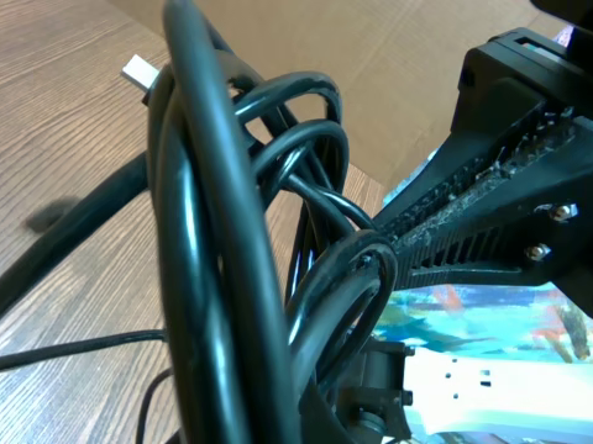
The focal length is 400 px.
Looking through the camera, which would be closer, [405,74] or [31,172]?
[31,172]

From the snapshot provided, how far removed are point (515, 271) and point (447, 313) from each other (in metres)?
1.042

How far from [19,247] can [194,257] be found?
1.548 ft

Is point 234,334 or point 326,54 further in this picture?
point 326,54

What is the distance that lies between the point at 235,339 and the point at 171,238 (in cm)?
1.9

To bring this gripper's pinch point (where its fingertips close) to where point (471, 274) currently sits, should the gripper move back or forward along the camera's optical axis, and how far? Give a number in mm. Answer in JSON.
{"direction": "forward", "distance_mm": 53}

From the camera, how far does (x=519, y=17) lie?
63.7 centimetres

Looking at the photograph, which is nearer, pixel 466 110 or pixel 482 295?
pixel 466 110

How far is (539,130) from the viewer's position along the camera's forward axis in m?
0.134

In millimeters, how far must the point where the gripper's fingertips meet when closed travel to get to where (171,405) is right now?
384

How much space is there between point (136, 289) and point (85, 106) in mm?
318

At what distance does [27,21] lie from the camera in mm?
640

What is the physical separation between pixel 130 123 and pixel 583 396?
644mm

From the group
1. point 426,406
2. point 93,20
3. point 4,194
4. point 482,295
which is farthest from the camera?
point 482,295

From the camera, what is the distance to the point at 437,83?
0.731 m

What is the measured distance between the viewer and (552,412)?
12.48 inches

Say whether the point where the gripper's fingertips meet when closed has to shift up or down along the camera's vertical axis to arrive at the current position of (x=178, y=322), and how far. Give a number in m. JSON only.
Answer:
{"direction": "up", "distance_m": 0.018}

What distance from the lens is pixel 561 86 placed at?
13.8cm

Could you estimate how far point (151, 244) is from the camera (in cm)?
51.7

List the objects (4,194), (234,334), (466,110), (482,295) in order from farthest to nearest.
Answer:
(482,295)
(4,194)
(466,110)
(234,334)

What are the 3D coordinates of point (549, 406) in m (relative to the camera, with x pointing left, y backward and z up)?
(-0.194, -0.320, -0.143)

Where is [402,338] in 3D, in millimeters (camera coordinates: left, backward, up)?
(-314, -1221, -350)

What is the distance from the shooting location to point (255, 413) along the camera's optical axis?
5.9cm

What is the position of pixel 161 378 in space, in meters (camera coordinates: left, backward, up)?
(0.148, -0.429, -0.171)

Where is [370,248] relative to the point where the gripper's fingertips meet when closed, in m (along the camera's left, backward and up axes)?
(-0.028, -0.025, 0.026)

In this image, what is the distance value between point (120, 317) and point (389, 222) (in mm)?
403

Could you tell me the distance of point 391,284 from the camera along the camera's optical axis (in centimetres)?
12.9
